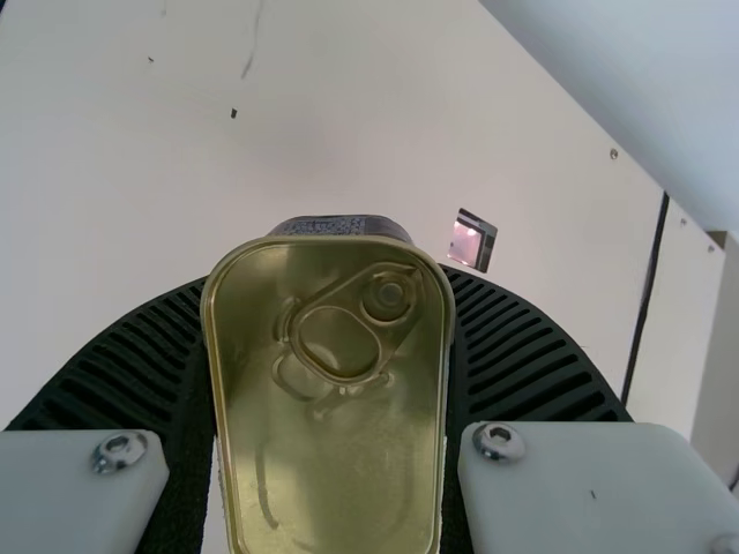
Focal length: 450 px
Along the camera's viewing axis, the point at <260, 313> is 4.0 inches out.
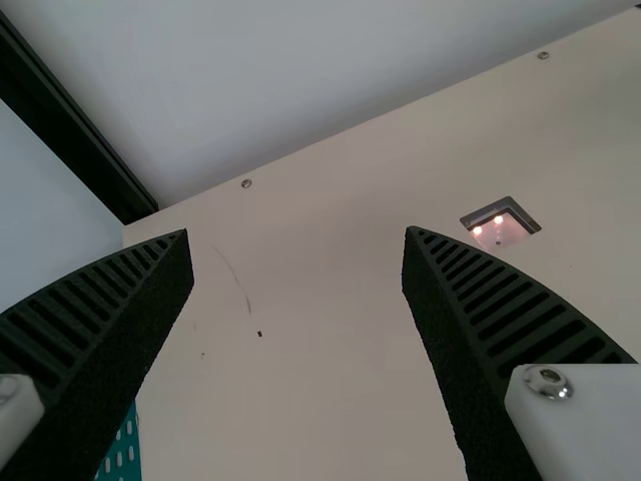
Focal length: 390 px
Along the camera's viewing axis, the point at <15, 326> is 3.3 inches out.
